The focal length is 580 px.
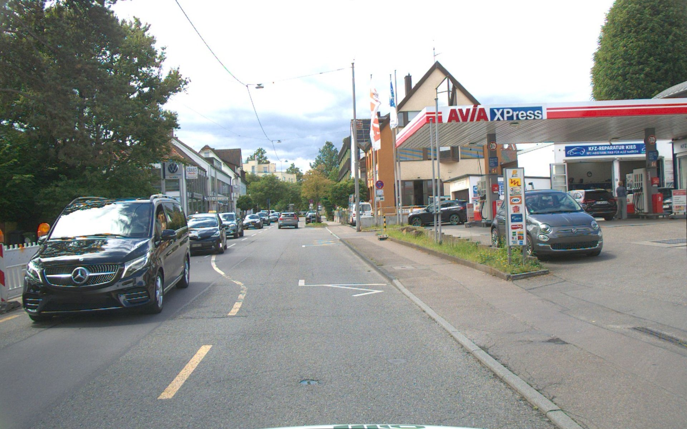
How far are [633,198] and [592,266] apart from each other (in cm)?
1756

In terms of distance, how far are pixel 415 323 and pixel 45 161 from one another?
2711cm

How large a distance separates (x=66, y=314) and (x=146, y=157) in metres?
23.8

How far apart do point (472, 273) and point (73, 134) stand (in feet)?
47.7

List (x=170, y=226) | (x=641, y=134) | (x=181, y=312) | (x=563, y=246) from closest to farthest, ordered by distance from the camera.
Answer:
(x=181, y=312) < (x=170, y=226) < (x=563, y=246) < (x=641, y=134)

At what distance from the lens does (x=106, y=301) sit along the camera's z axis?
855 cm

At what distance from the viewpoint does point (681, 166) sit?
97.9ft

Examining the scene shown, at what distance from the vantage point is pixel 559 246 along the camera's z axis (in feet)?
40.6

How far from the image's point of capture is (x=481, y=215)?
26780 millimetres

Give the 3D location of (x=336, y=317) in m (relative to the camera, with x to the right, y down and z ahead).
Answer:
(-0.18, 1.53, 8.72)

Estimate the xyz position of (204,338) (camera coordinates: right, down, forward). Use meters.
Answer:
(-1.84, 1.54, 7.34)

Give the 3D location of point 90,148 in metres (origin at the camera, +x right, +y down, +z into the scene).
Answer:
(-9.08, -2.10, 20.27)

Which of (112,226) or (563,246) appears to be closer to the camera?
(112,226)

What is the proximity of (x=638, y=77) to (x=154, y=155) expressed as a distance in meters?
39.2

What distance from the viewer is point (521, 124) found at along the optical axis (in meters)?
22.2

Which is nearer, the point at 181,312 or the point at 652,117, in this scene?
the point at 181,312

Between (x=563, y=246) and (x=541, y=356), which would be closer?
(x=541, y=356)

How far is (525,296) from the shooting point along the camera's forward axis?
9.81m

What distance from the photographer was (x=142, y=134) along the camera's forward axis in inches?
1168

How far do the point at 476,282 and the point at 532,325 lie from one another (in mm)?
3684

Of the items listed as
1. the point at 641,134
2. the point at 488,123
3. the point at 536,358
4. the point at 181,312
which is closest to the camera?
the point at 536,358

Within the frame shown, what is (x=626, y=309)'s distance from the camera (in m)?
8.10

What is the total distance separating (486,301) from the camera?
952cm
